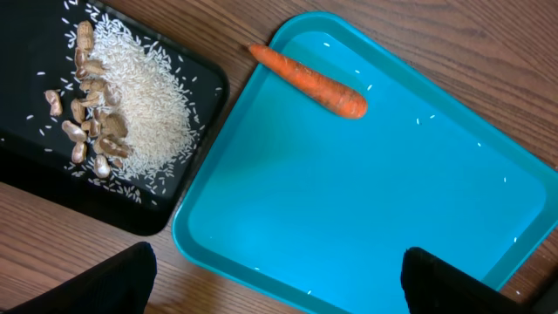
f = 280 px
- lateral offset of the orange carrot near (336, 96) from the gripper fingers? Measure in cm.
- 5 cm to the right
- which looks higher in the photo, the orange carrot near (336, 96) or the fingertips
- the orange carrot near (336, 96)
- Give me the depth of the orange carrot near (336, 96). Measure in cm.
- 27 cm
